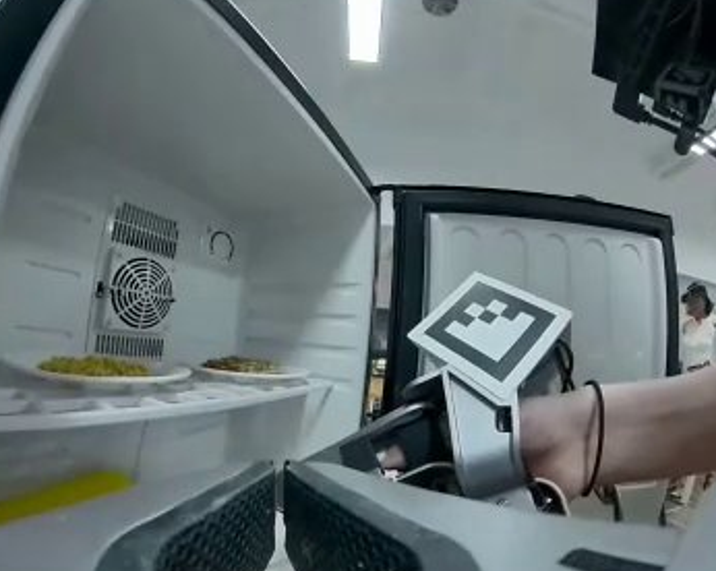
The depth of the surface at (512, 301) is 17.1 cm.
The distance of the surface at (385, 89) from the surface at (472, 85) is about 82.0 cm.
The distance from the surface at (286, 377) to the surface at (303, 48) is 304.1 cm.
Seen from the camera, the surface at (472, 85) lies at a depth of 275.3 cm.
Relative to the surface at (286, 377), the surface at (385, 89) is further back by 257.1 cm.
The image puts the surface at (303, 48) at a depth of 238.8 cm.
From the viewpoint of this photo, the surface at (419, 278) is 37.9 cm away.
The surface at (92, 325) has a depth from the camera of 23.5 cm.
